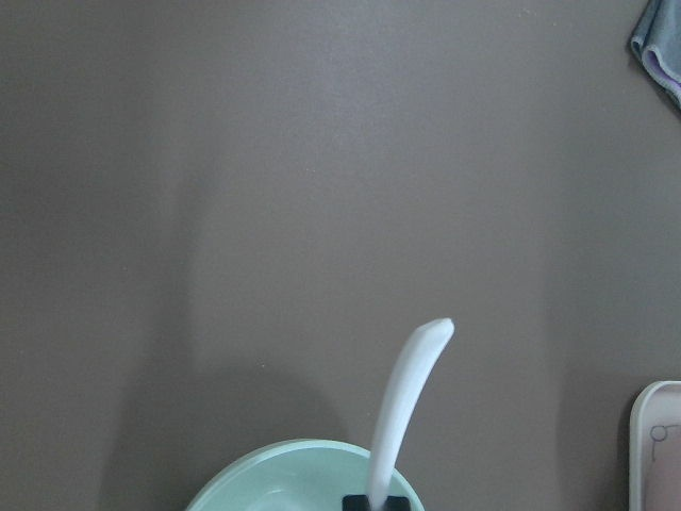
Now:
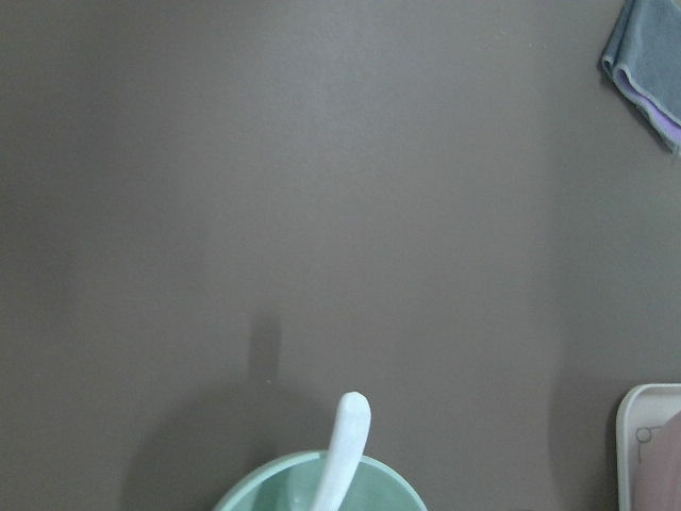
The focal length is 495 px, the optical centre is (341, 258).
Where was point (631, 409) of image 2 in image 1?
[647, 406]
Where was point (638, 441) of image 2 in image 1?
[653, 439]
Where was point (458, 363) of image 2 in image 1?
[465, 353]
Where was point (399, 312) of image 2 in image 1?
[405, 298]
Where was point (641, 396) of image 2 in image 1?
[657, 393]
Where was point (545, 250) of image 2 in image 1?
[562, 239]
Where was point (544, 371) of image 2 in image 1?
[555, 364]
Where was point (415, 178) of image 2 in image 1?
[427, 159]
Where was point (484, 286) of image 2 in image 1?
[496, 274]
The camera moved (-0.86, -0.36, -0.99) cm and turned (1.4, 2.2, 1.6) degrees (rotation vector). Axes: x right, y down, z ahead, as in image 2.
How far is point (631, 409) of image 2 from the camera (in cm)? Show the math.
Same point in image 1: (647, 406)
Lens distortion: small
With the camera's turn undone = (647, 406) rotated by (-1.4, -2.2, -1.6) degrees = (628, 407)
Parallax in x = 628 − 631 = -3 px, too small to triangulate
Depth ≈ 39.3 cm
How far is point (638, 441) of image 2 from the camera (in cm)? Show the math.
Same point in image 1: (653, 439)
Lens distortion: small
With the camera's turn undone = (653, 439) rotated by (-1.4, -2.2, -1.6) degrees = (635, 440)
Parallax in x = 635 − 638 = -3 px, too small to triangulate
Depth ≈ 38.9 cm
